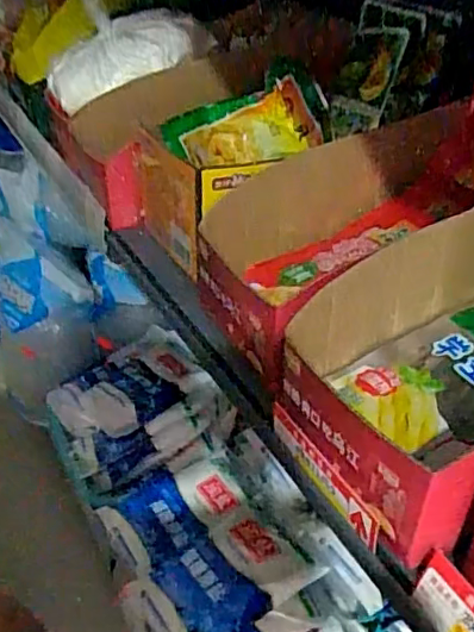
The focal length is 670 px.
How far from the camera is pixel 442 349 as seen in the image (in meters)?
0.359

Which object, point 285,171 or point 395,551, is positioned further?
point 285,171

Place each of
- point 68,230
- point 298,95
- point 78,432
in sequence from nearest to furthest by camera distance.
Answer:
1. point 298,95
2. point 78,432
3. point 68,230

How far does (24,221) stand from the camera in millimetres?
871

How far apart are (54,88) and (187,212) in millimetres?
273

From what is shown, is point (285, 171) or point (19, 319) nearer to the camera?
point (285, 171)

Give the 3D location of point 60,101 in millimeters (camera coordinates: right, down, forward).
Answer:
(-160, -192, 638)

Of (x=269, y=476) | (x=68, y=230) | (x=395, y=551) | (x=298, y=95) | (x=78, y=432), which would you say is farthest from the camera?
(x=68, y=230)

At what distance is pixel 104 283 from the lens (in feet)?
2.785

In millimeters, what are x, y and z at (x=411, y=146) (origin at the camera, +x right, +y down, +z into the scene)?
(114, -108, 451)

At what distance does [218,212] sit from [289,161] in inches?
2.30

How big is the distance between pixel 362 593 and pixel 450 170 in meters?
0.342

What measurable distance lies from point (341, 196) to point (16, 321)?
20.05 inches

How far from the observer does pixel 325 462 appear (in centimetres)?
30.5

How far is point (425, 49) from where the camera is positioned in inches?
18.49

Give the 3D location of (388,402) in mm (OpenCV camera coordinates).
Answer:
(77, 44, 333)

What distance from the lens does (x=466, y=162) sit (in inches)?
17.87

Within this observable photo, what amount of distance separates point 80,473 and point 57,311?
0.193m

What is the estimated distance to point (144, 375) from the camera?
80.0 centimetres

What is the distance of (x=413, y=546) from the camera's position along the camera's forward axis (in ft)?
0.880

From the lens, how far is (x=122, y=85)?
2.024ft

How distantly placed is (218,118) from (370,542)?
0.367 meters

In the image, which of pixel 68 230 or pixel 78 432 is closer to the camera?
pixel 78 432
